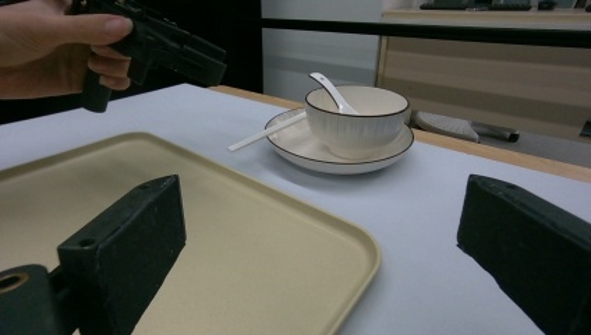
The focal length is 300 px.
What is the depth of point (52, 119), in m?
0.494
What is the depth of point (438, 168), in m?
0.351
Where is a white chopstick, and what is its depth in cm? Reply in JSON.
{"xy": [276, 127], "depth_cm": 36.9}
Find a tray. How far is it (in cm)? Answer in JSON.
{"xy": [272, 274], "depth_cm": 21.4}
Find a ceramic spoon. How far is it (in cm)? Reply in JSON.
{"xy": [329, 85], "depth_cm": 37.8}
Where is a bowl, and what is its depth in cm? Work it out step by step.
Position in the image: (356, 136)
Edges: (308, 122), (403, 122)
Span in pixels = 403 - 308 = 95 px
Actual span ≈ 9.9 cm
Distance = focal length * actual span / span in pixels = 300 * 9.9 / 95 = 31.3 cm
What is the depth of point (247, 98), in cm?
65.4
